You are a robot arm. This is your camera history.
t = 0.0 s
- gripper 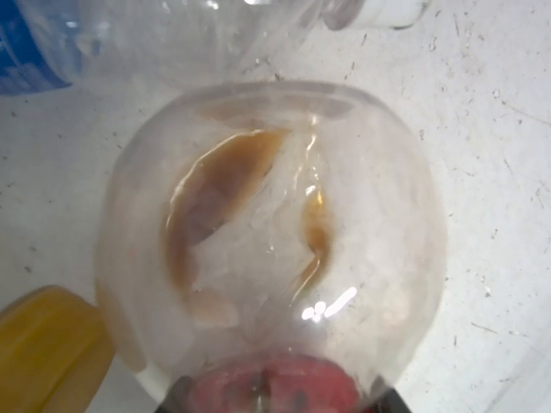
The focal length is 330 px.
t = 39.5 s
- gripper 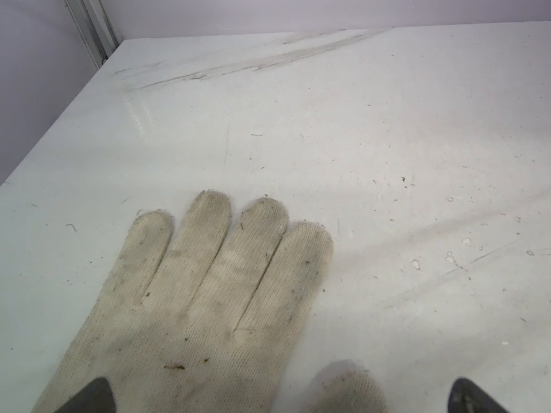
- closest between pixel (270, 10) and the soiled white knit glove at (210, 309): the soiled white knit glove at (210, 309)
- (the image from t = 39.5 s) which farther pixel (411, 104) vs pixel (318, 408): pixel (411, 104)
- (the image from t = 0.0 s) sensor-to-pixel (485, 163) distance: 13 cm
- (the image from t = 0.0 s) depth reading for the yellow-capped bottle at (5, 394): 6 cm
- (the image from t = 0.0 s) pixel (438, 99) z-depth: 12 cm
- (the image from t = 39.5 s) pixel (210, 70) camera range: 34 cm
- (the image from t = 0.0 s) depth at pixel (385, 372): 12 cm
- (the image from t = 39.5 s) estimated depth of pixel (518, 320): 15 cm
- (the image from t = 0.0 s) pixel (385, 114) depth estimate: 12 cm
